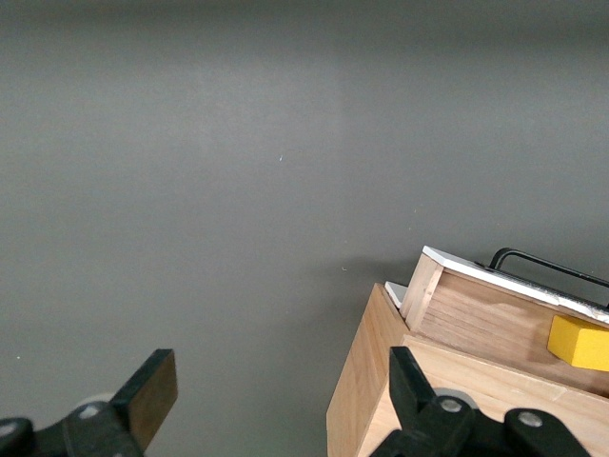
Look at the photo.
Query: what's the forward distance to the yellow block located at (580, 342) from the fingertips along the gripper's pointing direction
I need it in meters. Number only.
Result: 0.252
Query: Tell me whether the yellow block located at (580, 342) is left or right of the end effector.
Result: right
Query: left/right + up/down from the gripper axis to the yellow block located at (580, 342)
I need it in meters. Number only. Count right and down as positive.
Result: 0.326, 0.087
